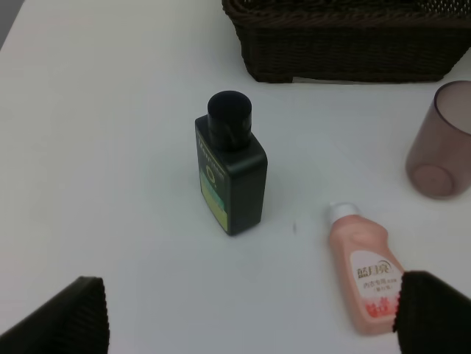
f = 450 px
Sharing only one half of the picture, left or right, which half would mostly show the mauve tumbler? Answer: Right
Packing a shelf left to right in the order shown in the photo, does the mauve tumbler go in before or after the dark bottle at pixel <232, 162>? Answer: After
If your eyes travel down the frame, which of the pink squeeze bottle at pixel <370, 272> or the dark bottle at pixel <232, 162> is the final one they meet? Answer: The pink squeeze bottle
Consider two statements: the pink squeeze bottle at pixel <370, 272> is to the right of the dark bottle at pixel <232, 162>, and the pink squeeze bottle at pixel <370, 272> is to the left of the dark bottle at pixel <232, 162>. Which statement holds, the second claim or the first claim? Answer: The first claim
